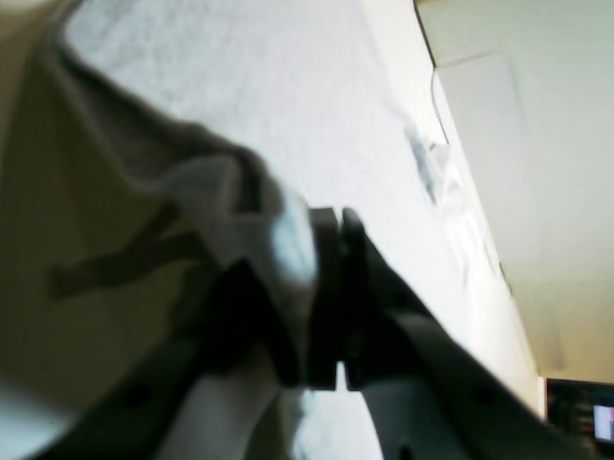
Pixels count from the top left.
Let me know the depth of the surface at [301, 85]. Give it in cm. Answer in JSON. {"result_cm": 33.9}
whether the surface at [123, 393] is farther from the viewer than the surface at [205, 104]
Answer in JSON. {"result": false}
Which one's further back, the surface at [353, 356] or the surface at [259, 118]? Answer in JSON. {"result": "surface at [259, 118]"}
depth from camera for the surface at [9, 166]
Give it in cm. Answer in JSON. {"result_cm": 16.8}
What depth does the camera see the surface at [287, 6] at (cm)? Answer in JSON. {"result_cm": 33.6}
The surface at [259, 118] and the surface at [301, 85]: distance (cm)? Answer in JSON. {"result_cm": 6.4}
